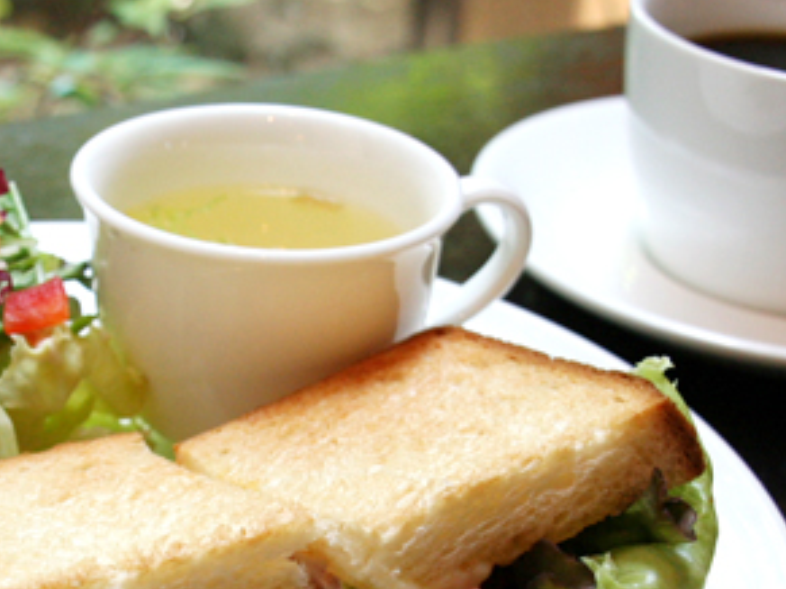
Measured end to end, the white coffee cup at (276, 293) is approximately 9 cm.
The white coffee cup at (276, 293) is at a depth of 37 cm.
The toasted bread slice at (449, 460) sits 34 cm from the camera.
